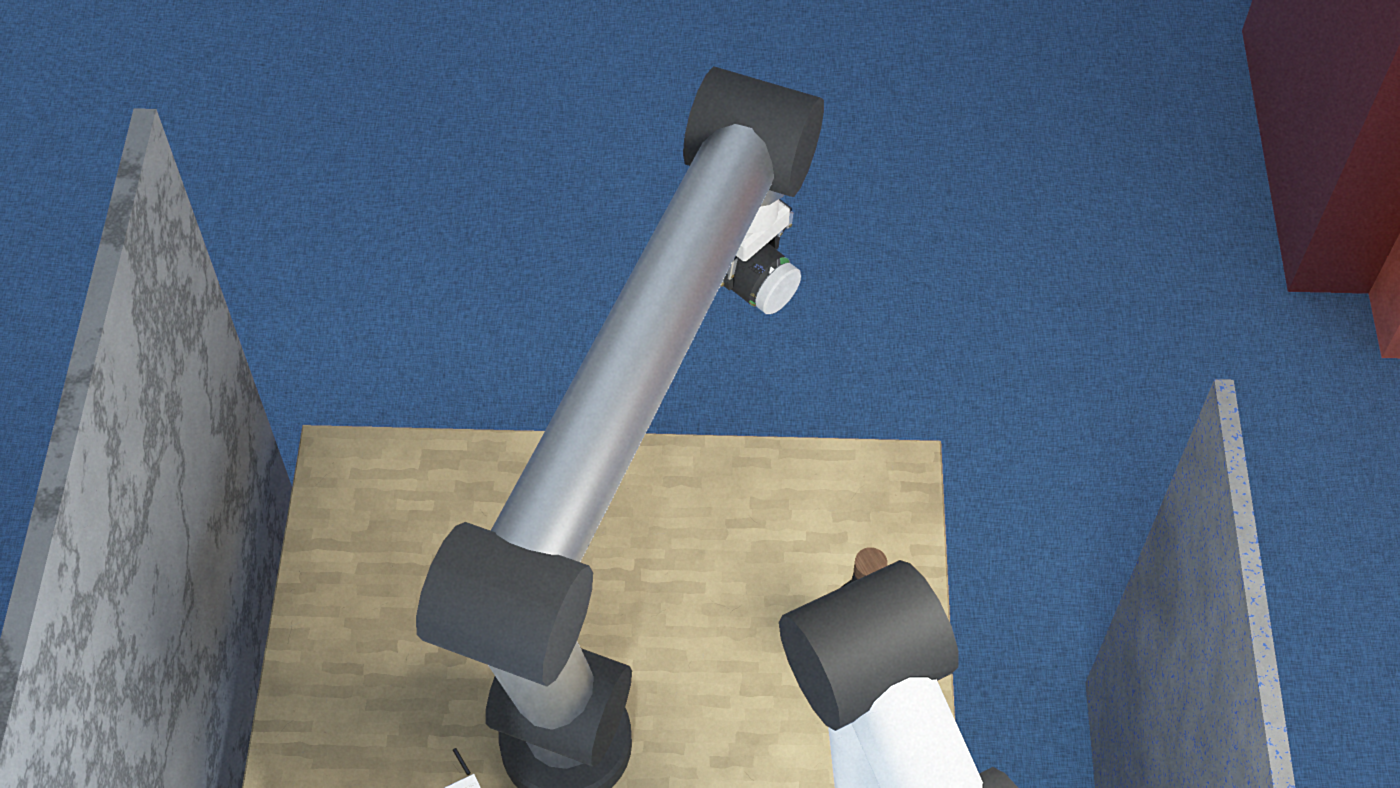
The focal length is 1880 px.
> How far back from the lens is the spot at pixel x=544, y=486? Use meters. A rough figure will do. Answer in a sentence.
The depth is 1.5 m.
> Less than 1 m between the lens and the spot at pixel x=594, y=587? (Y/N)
N
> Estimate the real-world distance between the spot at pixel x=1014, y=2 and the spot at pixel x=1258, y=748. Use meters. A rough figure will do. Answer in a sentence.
My estimate is 1.9 m.
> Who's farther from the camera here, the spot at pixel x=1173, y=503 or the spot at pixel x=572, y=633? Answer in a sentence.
That would be the spot at pixel x=1173, y=503.
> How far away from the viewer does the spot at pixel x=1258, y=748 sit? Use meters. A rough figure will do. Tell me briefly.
Roughly 1.8 m.
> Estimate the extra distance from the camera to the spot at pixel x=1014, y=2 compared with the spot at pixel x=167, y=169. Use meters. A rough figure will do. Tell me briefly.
Around 1.6 m deeper.
